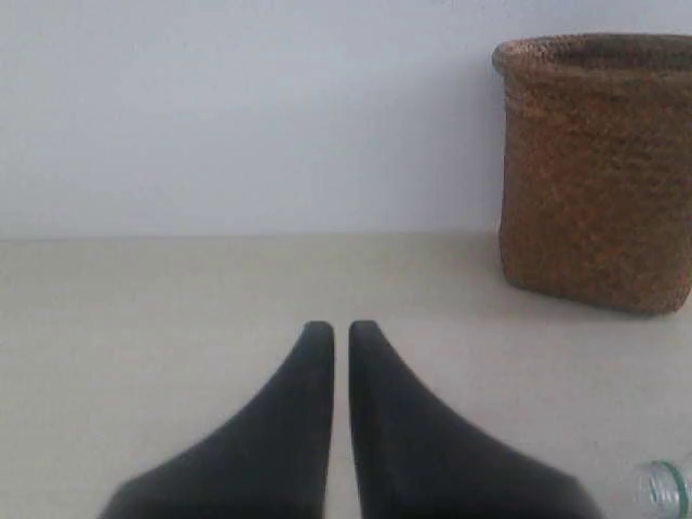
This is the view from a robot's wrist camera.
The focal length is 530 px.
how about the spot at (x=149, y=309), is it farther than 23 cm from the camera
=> yes
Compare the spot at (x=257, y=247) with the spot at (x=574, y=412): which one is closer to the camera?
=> the spot at (x=574, y=412)
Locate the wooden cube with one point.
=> I don't see a wooden cube.
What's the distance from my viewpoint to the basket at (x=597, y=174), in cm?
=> about 46.5 cm
